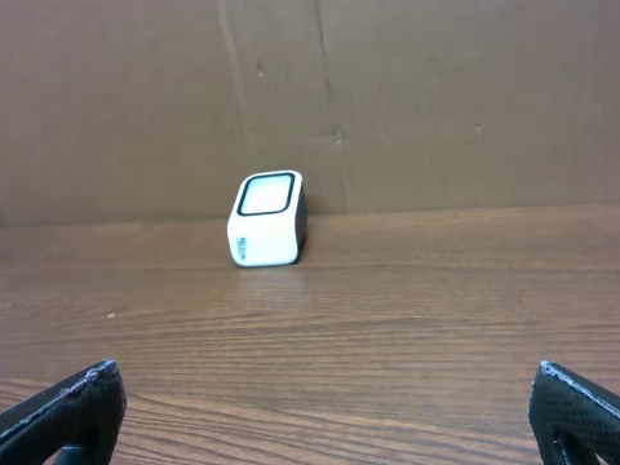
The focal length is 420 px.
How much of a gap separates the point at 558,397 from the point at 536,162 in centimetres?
54.7

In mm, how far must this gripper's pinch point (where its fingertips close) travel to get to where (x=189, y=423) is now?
285

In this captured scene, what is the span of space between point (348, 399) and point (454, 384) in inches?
3.29

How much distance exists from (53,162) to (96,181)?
0.10 metres

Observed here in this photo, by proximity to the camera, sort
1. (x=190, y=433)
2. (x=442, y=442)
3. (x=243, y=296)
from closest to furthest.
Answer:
(x=442, y=442)
(x=190, y=433)
(x=243, y=296)

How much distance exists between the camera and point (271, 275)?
20.68 inches

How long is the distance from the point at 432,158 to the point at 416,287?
225 mm

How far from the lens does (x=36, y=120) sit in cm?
78.1

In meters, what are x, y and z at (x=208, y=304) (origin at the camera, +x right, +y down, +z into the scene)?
(-0.117, 0.083, 0.491)

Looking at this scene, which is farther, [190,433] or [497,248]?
[497,248]

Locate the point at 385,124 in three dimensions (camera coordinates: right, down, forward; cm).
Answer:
(10.7, -15.3, 58.9)

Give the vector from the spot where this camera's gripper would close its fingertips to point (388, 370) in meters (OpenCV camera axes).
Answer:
(0.062, 0.081, 0.253)

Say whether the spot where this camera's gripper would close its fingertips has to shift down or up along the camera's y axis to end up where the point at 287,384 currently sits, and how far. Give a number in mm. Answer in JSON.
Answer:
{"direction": "down", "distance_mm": 94}

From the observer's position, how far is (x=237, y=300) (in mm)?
489

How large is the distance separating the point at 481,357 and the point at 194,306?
31.4 cm

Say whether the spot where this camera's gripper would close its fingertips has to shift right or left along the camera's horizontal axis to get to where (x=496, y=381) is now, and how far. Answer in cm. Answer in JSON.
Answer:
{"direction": "right", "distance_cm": 14.1}

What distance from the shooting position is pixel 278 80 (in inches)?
23.97

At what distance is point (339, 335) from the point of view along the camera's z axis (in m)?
0.40

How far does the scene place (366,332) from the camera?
0.40m

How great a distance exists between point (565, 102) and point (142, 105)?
0.63 m

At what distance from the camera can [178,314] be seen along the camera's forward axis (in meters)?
0.48

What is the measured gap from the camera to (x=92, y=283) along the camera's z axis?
0.59 metres

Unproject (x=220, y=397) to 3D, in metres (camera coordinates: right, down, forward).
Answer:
(-0.075, 0.139, 0.356)

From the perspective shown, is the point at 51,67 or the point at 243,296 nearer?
the point at 243,296

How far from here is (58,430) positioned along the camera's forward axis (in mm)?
75

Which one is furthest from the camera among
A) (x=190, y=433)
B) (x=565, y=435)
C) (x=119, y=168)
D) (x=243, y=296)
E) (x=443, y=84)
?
(x=119, y=168)

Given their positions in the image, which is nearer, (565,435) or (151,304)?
(565,435)
